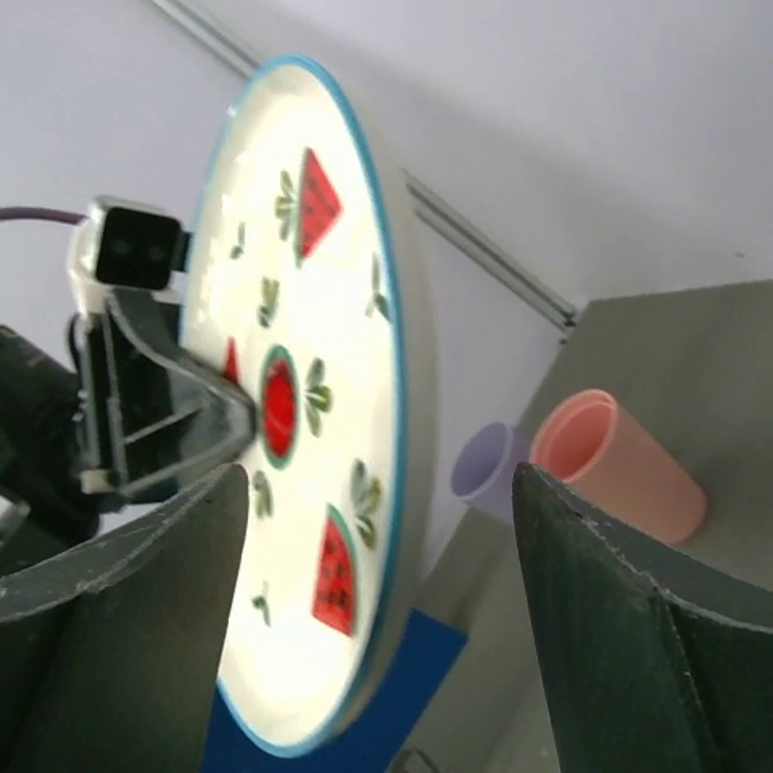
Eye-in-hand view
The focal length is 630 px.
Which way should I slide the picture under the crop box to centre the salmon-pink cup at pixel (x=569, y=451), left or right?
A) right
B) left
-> B)
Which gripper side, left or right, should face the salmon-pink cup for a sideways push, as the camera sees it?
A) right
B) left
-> A)
